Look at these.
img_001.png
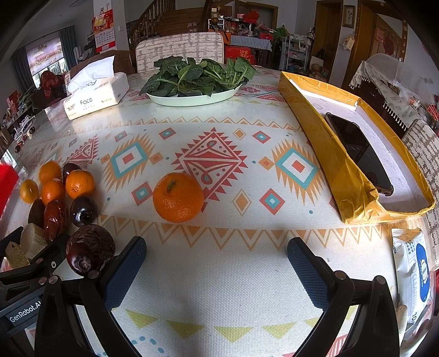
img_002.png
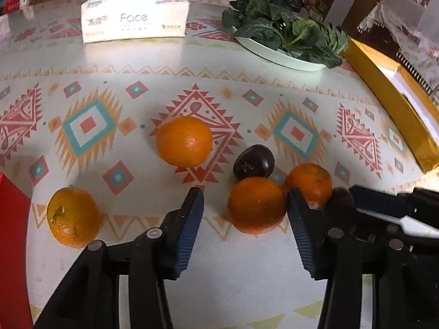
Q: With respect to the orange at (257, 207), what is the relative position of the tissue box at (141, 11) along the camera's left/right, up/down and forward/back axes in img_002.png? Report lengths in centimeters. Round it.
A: left by 13, up by 18, forward by 8
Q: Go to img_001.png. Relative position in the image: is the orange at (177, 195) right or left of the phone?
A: left
